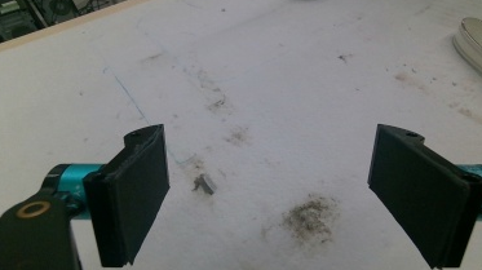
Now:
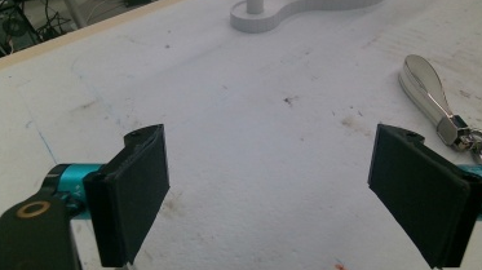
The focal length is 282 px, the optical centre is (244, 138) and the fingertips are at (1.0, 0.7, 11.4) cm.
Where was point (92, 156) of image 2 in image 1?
[164, 97]
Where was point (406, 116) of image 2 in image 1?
[460, 74]
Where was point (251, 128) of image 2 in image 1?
[308, 79]
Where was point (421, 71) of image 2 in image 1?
[479, 32]
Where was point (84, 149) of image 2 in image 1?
[156, 90]
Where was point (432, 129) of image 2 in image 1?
out of view
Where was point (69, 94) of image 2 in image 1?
[137, 47]
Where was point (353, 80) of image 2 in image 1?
[406, 42]
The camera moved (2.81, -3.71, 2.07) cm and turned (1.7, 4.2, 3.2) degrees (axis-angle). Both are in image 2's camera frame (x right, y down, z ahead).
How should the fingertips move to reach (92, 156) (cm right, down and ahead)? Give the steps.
Match in image 1: (164, 97)
Lens distortion: small
With the camera's turn undone = (164, 97) rotated by (-1.7, -4.2, -3.2) degrees = (140, 110)
Disparity in x = 140 - 92 = 48 px
Pixels from centre = 140 - 244 = -104 px
Depth = (focal length * move right - pixels from centre * move ahead) / disparity = (282 * 2.81 - (-104) * 2.07) / 48 = (792.42 - (-215.28)) / 48 = 1007.7 / 48 = 21.0 cm
Right of the camera = (x - centre x) * depth / focal length = (92 - 244) * 21.0 / 282 = -11.3 cm
Down from the camera = (y - centre y) * depth / focal length = (156 - 138) * 21.0 / 282 = 1.3 cm
From the fingertips = (right, down, depth) - fingertips = (-11.3, 1.3, 21.0) - (1.0, 0.7, 11.4) = (-12.3, 0.6, 9.6) cm
Is that point where the fingertips would close? no
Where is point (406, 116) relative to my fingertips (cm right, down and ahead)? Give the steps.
Match in image 1: (460, 74)
Lens distortion: small
With the camera's turn undone = (460, 74) rotated by (-1.7, -4.2, -3.2) degrees = (424, 75)
Disparity in y = 75 - 116 = -41 px
Pixels from centre = 75 - 138 = -63 px
Depth = (focal length * move down - pixels from centre * move ahead) / disparity = (282 * (-3.71) - (-63) * 2.07) / (-41) = (-1046.22 - (-130.41)) / (-41) = -915.81 / (-41) = 22.3 cm
Right of the camera = (x - centre x) * depth / focal length = (406 - 244) * 22.3 / 282 = 12.8 cm
Down from the camera = (y - centre y) * depth / focal length = (116 - 138) * 22.3 / 282 = -1.7 cm
From the fingertips = (right, down, depth) - fingertips = (12.8, -1.7, 22.3) - (1.0, 0.7, 11.4) = (11.8, -2.4, 10.9) cm
Is that point where the fingertips would close? no
